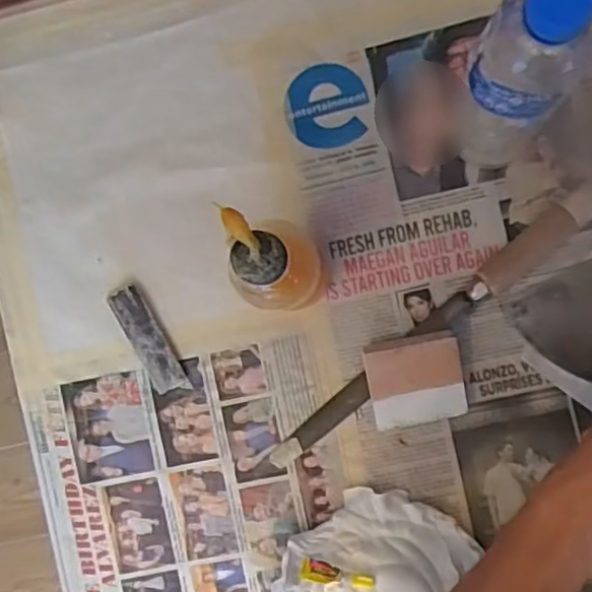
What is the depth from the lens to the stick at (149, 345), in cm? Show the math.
Edges: (120, 286), (175, 390)
Physical size across the line of sight ≈ 9.6 cm
Size in pixels = sqrt((175 - 120)^2 + (390 - 286)^2) = 118 px
Focal length ≈ 650 px
Distance = focal length * physical size / size in pixels = 650 * 9.6 / 118 = 52.9 cm
